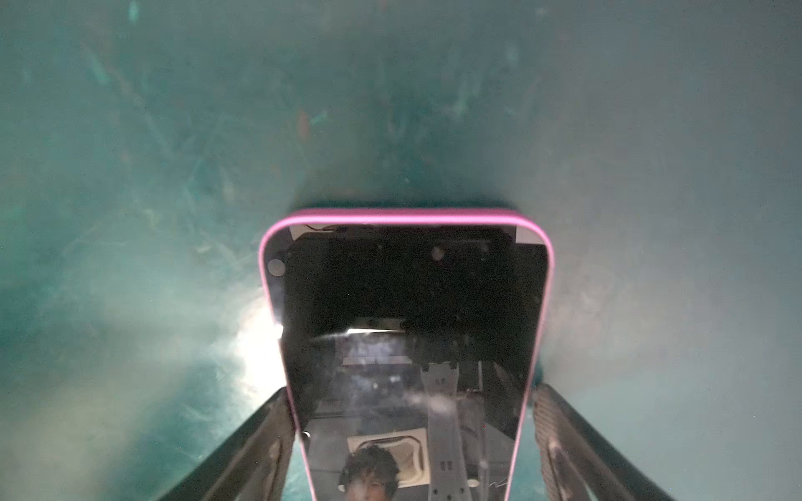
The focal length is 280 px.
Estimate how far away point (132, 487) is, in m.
0.113
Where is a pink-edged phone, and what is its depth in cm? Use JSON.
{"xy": [407, 296], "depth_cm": 7.5}
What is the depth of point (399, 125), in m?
0.067
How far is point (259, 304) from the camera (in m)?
0.084
